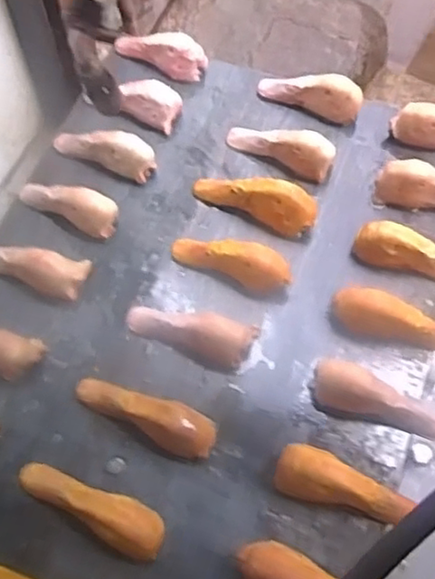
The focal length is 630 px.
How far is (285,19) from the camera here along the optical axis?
3.524ft

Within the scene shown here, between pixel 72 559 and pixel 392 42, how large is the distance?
5.480 ft

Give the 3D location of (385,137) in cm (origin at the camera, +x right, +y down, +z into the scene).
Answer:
(21.0, -19.1, 80.7)

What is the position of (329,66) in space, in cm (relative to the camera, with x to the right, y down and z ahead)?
(18.2, -36.7, 105.1)

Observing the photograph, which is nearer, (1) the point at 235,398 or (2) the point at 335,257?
(1) the point at 235,398

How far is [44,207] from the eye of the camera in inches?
29.04

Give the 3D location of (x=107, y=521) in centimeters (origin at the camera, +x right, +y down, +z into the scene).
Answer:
(-9.6, 20.1, 54.1)

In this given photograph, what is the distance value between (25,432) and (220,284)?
0.259m

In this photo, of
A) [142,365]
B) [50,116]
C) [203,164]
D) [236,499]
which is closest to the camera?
[236,499]

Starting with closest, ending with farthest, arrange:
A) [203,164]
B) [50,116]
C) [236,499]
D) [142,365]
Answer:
[236,499] → [142,365] → [203,164] → [50,116]

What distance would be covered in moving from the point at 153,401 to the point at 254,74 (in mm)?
458

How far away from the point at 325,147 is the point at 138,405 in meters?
0.366

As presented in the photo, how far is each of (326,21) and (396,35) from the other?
0.816 metres

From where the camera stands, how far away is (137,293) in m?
0.697

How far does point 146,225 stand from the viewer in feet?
2.412

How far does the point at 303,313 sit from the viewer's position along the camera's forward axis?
0.682m

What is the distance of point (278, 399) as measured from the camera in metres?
0.641

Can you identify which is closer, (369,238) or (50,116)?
(369,238)

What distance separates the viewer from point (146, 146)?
75.5cm

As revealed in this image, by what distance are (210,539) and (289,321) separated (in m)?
0.239

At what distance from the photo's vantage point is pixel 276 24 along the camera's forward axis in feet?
3.518

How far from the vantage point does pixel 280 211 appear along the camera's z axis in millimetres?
702
